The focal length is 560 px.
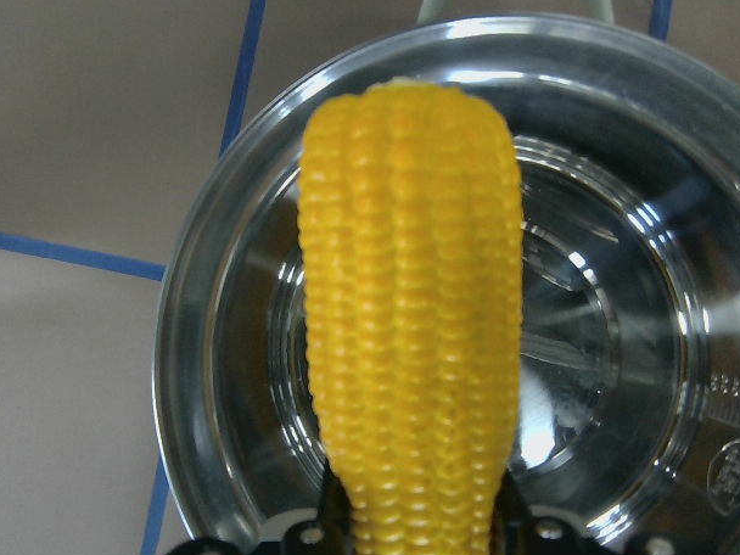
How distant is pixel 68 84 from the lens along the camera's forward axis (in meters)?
0.363

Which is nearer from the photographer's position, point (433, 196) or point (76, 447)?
point (433, 196)

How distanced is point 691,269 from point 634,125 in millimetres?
72

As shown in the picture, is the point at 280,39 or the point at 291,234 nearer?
the point at 291,234

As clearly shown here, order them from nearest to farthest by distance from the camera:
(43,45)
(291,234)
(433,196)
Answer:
(433,196)
(291,234)
(43,45)

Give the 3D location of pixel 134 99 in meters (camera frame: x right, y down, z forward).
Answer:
(-0.149, -0.113, 0.356)

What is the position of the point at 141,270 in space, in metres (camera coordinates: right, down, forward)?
(-0.141, -0.004, 0.348)

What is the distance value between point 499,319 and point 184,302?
5.20 inches

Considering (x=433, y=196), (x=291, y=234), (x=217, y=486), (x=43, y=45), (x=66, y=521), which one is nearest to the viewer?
(x=433, y=196)

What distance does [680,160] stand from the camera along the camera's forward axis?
20.4 centimetres

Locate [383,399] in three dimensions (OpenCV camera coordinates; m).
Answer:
(0.003, 0.026, 0.118)

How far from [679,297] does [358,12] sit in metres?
0.241

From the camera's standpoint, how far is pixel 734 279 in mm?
215

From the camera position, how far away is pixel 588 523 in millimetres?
262

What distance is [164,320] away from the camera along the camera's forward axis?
208 mm

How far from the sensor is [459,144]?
11.5cm

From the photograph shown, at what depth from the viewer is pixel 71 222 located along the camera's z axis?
1.170 feet

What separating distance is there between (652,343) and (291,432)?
173 mm

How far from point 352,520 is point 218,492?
0.100m

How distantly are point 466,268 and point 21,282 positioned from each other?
0.344 metres

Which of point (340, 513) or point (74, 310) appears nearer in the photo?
point (340, 513)

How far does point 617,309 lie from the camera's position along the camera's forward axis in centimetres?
27.3

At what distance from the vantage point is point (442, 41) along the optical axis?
0.201m
